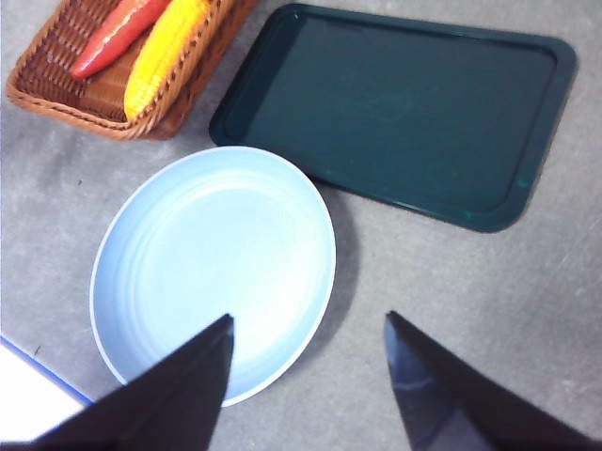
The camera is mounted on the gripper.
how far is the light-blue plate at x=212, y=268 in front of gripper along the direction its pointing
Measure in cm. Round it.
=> 20cm forward.
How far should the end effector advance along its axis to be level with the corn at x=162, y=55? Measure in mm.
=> The corn at x=162, y=55 is 274mm ahead.
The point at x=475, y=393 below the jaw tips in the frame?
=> Yes.
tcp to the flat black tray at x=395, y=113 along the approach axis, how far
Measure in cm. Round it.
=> That'd be 24cm.
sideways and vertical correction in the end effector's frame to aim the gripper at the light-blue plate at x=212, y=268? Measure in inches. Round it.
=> Move 3in to the left and 3in down.
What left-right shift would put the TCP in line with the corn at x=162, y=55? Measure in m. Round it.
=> 0.12m to the left, more or less.
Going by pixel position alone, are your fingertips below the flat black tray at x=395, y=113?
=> Yes.
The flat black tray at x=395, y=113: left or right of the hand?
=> The flat black tray at x=395, y=113? right.
